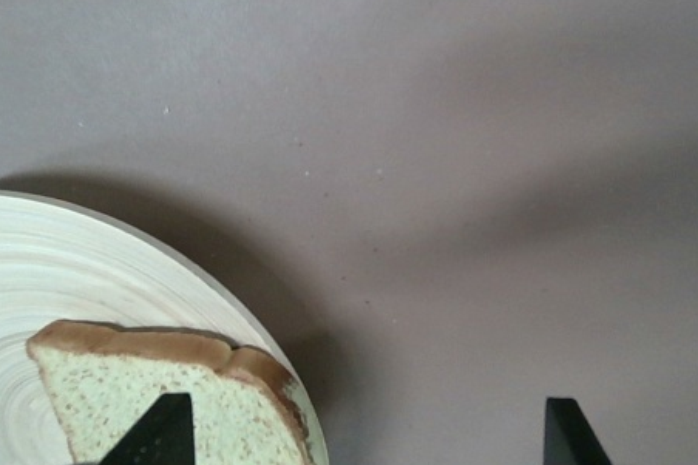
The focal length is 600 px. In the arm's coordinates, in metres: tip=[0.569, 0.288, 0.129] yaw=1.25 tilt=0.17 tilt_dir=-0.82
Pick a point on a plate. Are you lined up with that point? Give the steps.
Plate: pixel (10, 263)
Going straight down, the gripper lands at: (410, 245)
Error right in the picture ≈ -0.182 m
Error up in the picture ≈ 0.001 m
Picture right, in the arm's axes = (cos(yaw), sin(yaw)) = (cos(1.25), sin(1.25)) = (0.315, 0.949)
Picture up, in the arm's axes = (-sin(yaw), cos(yaw)) = (-0.949, 0.315)
Move = error right × picture right + error up × picture up = -0.182 × (0.315, 0.949) + 0.001 × (-0.949, 0.315) = (-0.058, -0.172) m
Target = tip + move = (0.569, 0.288) + (-0.058, -0.172) = (0.511, 0.116) m
Distance to move = √((-0.058)² + (-0.172)²) = 0.182 m
Lined up (within 0.02 m)? 0.182 ≥ 0.02, so no
